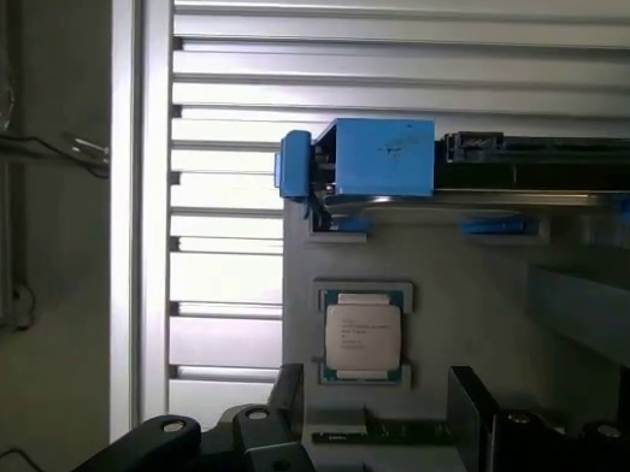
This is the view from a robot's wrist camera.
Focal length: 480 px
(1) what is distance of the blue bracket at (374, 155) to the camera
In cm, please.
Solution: 12.4 centimeters
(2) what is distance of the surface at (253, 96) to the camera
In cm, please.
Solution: 28.7 centimeters
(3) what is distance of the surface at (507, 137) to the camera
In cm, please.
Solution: 12.7 centimeters
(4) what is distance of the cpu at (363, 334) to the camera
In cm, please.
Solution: 26.6 centimeters
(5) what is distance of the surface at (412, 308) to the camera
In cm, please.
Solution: 27.6 centimeters
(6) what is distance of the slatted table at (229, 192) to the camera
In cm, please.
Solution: 28.9 centimeters
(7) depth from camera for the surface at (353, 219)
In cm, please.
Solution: 26.8 centimeters
